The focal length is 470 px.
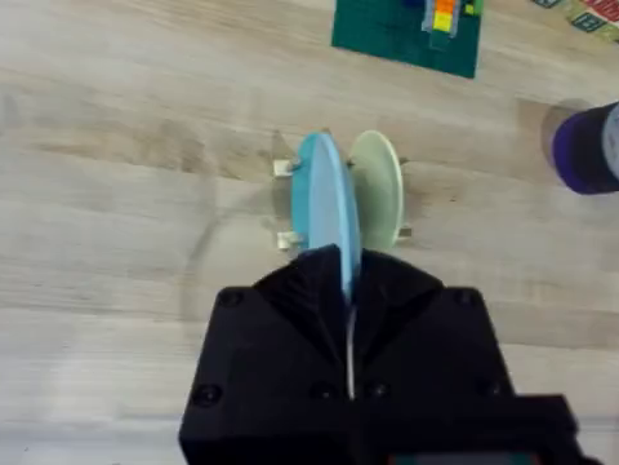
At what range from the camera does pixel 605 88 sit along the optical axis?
0.532 metres

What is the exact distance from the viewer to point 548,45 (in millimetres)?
518

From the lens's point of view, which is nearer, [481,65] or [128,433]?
[128,433]

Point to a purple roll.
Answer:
[614,146]

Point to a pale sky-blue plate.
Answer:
(348, 279)

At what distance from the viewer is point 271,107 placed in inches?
18.09

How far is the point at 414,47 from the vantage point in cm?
48.4

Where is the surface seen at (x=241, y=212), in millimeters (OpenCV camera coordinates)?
(-64, -19, 455)

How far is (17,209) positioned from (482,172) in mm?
447

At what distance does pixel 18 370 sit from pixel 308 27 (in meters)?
0.405

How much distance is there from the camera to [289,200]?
0.462 metres

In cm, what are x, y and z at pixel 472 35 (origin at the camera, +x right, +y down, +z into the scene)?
(17.7, -21.3, 49.6)

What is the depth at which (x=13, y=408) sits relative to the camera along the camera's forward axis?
420mm

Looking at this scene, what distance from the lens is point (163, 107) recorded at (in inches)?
17.38

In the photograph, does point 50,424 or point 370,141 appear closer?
point 370,141

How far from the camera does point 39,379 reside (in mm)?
424

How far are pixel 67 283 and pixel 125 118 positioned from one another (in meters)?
0.154

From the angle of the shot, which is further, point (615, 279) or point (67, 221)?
point (615, 279)

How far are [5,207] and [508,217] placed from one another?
485mm
